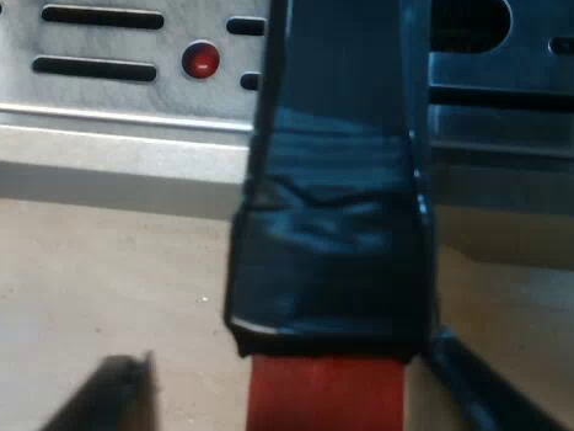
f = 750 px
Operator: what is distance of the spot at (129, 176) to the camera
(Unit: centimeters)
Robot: 21.6
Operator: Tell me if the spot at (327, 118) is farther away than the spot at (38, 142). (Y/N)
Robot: N
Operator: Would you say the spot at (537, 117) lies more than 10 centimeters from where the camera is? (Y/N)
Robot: Y
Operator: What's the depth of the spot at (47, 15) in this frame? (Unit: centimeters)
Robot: 22.0
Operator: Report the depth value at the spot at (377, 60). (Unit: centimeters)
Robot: 9.9
